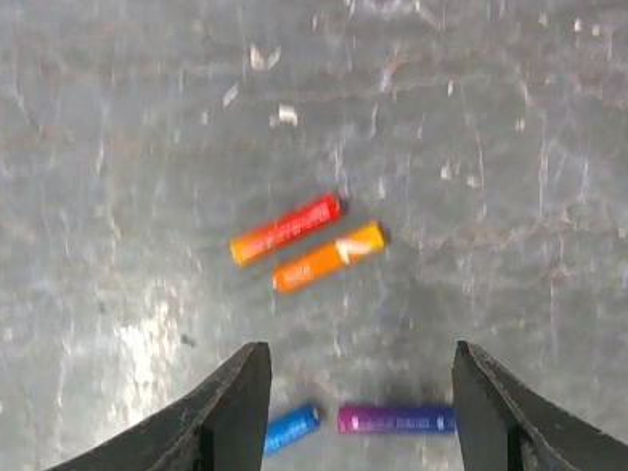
the depth at pixel (436,466)?
Answer: Roughly 22.8 cm from the viewpoint.
distance camera pixel (7,466)
Answer: 24.1 cm.
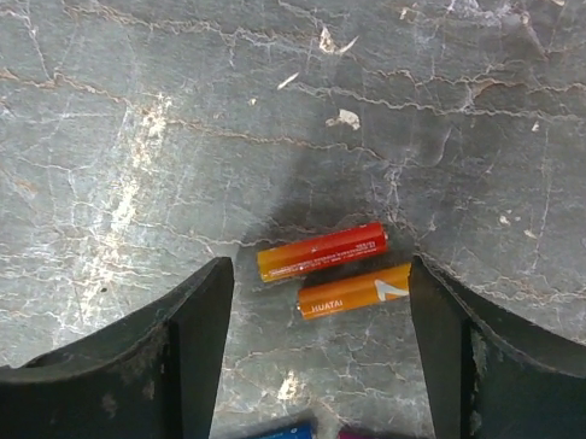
the depth at pixel (380,204)?
Answer: Roughly 15.9 cm from the viewpoint.
distance camera pixel (310,261)
Answer: 15.4 cm.
